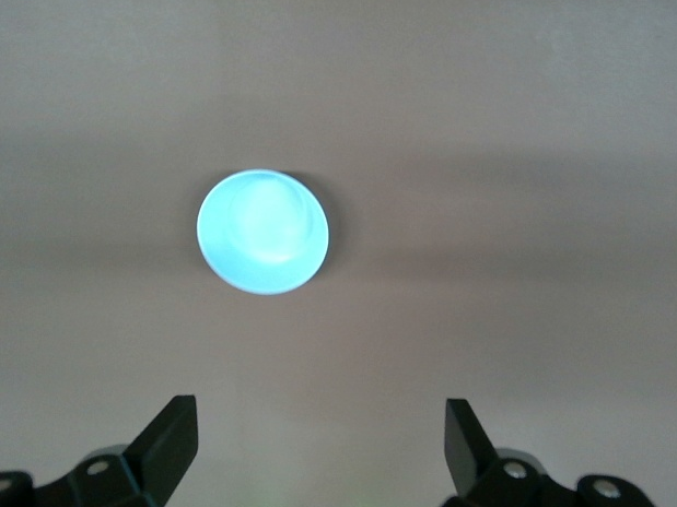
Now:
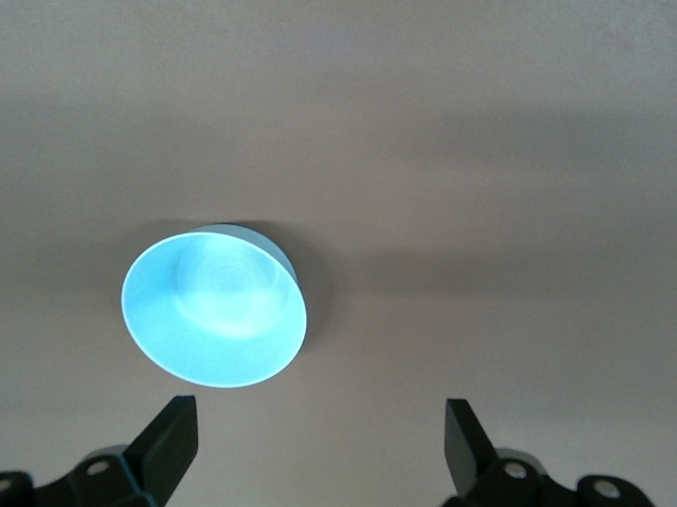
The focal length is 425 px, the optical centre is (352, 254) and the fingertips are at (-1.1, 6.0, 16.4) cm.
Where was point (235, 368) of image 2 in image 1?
[268, 282]
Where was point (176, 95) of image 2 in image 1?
[242, 78]
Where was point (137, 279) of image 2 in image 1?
[210, 204]
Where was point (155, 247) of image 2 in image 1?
[226, 181]
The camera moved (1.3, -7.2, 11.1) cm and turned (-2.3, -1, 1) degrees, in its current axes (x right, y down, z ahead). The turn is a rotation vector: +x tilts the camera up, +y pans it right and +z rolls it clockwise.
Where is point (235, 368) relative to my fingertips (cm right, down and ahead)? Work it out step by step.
Match in image 1: (268, 282)
Lens distortion: small
With the camera's turn undone = (268, 282) rotated by (2.3, 1, -1) degrees = (276, 266)
Parallax in y = 266 − 368 = -102 px
Pixels from centre = 266 − 254 = 12 px
Depth = (focal length × move down − pixels from centre × move ahead) / parallax = (425 × (-7.2) − 12 × 11.1) / (-102) = (-3060 − 133.2) / (-102) = -3193.2 / (-102) = 31.3 cm
Right of the camera = (x − centre x) × depth / focal length = (235 − 352) × 31.3 / 425 = -8.6 cm
Down from the camera = (y − centre y) × depth / focal length = (368 − 254) × 31.3 / 425 = 8.4 cm
From the fingertips = (right, down, depth) − fingertips = (-8.6, 8.4, 31.3) − (-1.1, 6.0, 16.4) = (-7.5, 2.4, 14.9) cm
Would closing now pinch that exact spot? no
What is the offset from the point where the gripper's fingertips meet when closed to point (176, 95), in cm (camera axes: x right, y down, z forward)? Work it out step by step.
Match in image 1: (242, 78)
Lens distortion: small
With the camera's turn undone = (242, 78) rotated by (2.3, 1, -1) degrees = (245, 60)
Parallax in x = 245 − 176 = 69 px
Pixels from centre = 245 − 352 = -107 px
Depth = (focal length × move right − pixels from centre × move ahead) / parallax = (425 × 1.3 − (-107) × 11.1) / 69 = (552.5 − (-1187.7)) / 69 = 1740.2 / 69 = 25.2 cm
Right of the camera ≈ -10.6 cm
Down from the camera ≈ -9.5 cm
From the fingertips = (right, down, depth) − fingertips = (-10.6, -9.5, 25.2) − (-1.1, 6.0, 16.4) = (-9.5, -15.5, 8.8) cm
Would closing now pinch that exact spot? no
